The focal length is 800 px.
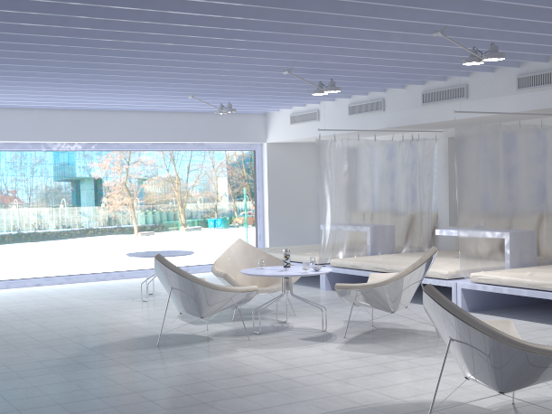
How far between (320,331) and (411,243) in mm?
3874

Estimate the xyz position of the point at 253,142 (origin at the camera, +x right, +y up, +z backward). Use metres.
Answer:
(-0.36, 1.01, -12.65)

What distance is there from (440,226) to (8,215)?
6.52m

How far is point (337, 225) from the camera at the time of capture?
10.1 metres

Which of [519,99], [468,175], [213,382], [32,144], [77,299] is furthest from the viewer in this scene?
[32,144]

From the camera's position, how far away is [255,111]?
1263 centimetres

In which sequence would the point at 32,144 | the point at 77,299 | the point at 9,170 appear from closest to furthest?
1. the point at 77,299
2. the point at 32,144
3. the point at 9,170

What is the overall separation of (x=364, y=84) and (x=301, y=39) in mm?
3178

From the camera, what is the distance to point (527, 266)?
862 centimetres

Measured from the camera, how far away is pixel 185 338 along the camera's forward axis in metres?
6.84

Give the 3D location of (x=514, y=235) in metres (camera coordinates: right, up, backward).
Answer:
(2.45, -0.30, -8.50)

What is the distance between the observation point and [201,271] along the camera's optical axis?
12.3 meters

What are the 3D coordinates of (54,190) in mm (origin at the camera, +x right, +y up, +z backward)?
(-3566, 273, -12685)

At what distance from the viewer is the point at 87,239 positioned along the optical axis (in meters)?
13.0

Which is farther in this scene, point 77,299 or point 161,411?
point 77,299

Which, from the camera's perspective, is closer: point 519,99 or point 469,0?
point 469,0

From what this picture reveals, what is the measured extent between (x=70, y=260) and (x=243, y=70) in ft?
19.0

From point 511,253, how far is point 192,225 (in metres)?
6.81

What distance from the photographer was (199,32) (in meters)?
6.19

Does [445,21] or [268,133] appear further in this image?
[268,133]

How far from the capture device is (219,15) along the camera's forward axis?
5.49 metres

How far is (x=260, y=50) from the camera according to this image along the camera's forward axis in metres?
6.91

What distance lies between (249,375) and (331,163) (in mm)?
4869
